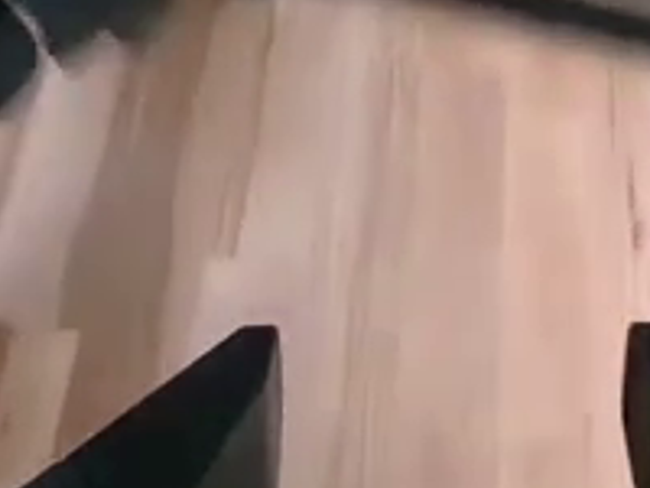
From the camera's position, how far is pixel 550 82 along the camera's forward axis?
556 mm

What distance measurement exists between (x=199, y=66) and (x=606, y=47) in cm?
22.7

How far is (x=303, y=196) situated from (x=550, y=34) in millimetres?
181

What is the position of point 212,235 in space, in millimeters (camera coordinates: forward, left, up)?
(473, 49, 4)

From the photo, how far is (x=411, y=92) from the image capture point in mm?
533

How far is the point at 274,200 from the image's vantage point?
48.8 cm

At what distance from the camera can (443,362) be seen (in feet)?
1.538

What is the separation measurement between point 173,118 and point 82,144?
0.144 feet

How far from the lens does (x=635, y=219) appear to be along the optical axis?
52.7 cm

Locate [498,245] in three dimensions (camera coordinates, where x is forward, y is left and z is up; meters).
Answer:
(0.502, -0.083, 0.000)

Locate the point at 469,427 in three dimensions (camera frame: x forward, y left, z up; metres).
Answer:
(0.458, -0.063, -0.078)

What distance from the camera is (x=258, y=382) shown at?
0.090 m

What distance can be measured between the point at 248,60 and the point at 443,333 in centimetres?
16.5

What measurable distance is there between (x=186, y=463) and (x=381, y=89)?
0.466m

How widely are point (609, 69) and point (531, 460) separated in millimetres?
229

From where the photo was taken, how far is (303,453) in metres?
0.437

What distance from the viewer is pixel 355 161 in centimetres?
50.6

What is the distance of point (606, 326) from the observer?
1.622 ft
